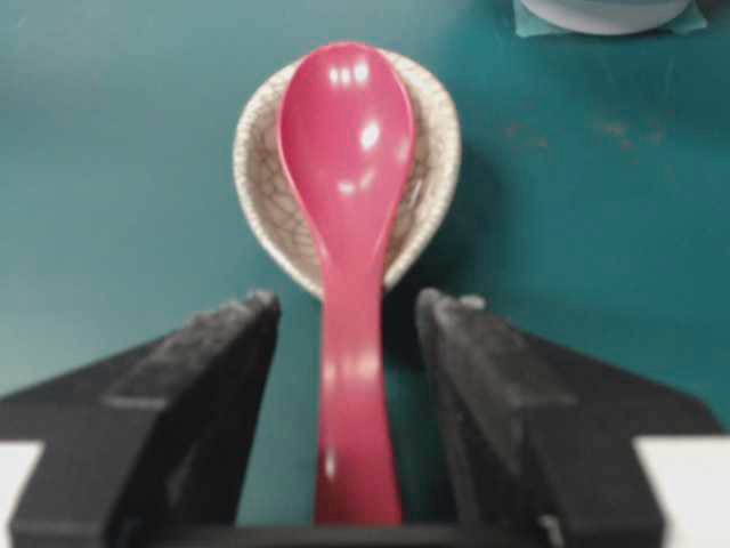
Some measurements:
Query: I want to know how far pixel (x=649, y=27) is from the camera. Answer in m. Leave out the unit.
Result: 0.26
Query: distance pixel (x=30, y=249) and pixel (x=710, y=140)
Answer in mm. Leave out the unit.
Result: 215
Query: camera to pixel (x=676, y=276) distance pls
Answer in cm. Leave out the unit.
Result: 21
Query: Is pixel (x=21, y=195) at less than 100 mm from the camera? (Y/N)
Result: N
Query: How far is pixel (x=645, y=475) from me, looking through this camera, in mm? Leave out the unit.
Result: 74
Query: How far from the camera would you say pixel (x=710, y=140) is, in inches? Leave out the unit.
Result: 9
